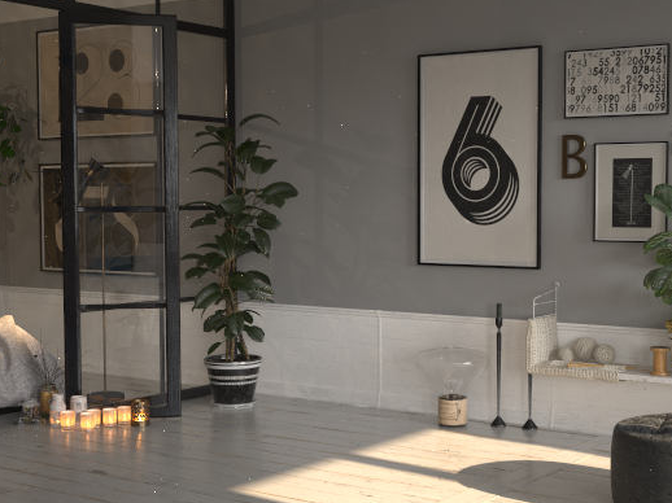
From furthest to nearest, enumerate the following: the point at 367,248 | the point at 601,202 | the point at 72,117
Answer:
the point at 367,248, the point at 72,117, the point at 601,202

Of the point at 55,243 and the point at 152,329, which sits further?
the point at 55,243

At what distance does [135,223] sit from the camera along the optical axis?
21.9ft

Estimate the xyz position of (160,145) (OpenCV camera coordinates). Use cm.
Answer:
(-100, -60, 667)

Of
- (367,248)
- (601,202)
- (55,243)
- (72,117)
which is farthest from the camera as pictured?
(55,243)

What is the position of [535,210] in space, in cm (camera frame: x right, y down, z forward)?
(111, -23, 631)

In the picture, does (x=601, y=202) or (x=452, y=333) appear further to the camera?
(x=452, y=333)

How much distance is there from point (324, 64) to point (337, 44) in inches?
6.0

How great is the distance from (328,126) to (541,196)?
1557 millimetres

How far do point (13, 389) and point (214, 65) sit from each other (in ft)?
7.84

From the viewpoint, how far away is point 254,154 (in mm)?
7589

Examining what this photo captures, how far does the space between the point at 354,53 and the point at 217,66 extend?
101cm

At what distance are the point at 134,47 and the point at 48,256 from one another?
272 centimetres

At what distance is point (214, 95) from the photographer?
7.54 metres

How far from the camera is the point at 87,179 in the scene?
6.63m

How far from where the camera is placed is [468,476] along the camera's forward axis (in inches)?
206

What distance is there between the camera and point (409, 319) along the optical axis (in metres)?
6.89

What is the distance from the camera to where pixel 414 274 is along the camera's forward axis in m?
6.85

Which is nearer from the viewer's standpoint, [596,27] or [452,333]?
[596,27]

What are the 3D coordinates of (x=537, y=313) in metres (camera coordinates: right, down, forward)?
(1.13, 0.34, 6.36)

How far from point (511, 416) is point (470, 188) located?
1327mm

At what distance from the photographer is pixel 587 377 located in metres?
5.85

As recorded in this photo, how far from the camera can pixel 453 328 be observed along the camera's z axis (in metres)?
6.70
